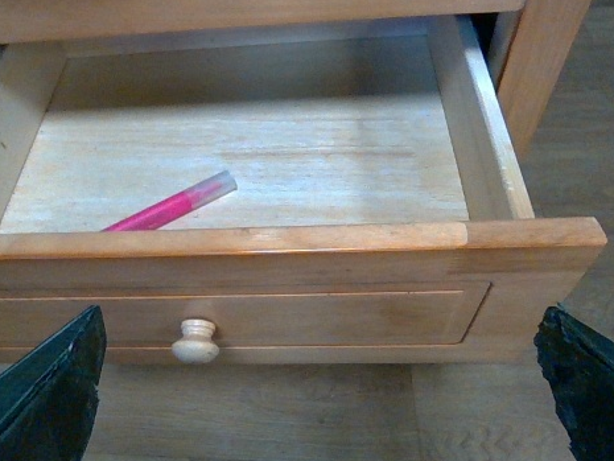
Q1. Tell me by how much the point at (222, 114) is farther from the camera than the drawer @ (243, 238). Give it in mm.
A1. The point at (222, 114) sits 189 millimetres further back.

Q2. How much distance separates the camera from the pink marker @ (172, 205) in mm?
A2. Roughly 356 millimetres from the viewpoint.

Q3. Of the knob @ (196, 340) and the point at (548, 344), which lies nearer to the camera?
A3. That's the point at (548, 344).

